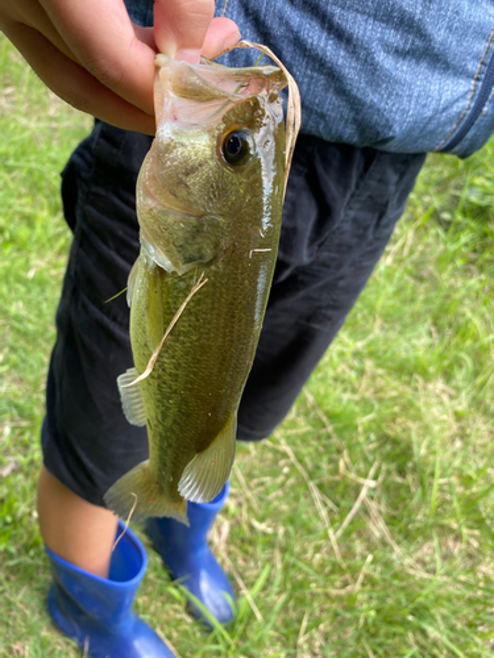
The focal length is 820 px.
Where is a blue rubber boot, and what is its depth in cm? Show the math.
Pixel: (195, 557)
Edges: (189, 503), (220, 623)
Span in pixels = √((220 − 189)² + (623 − 503)²) = 124 px
Physical span ≈ 15.9 cm
Distance = focal length × physical span / span in pixels = 820 × 15.9 / 124 = 105.1 cm
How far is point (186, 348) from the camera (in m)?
0.592
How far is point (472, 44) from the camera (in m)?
0.656
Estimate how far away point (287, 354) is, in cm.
86.5
